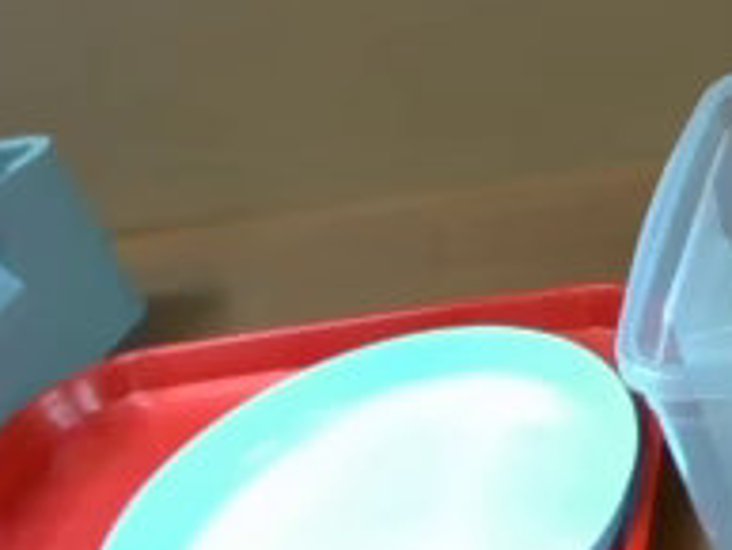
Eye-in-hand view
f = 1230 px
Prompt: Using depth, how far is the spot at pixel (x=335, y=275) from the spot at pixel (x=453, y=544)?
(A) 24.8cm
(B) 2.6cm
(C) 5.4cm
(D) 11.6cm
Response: A

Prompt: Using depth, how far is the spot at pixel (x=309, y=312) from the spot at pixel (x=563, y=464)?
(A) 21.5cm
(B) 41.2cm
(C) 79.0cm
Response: A

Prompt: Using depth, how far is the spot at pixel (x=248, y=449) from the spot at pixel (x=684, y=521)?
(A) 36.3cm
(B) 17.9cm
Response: B

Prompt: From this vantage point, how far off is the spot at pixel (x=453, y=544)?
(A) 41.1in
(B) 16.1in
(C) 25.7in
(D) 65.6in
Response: B

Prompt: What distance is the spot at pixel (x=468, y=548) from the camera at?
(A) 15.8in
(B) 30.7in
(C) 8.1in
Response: A

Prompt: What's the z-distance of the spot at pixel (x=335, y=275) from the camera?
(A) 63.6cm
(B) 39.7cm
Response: A

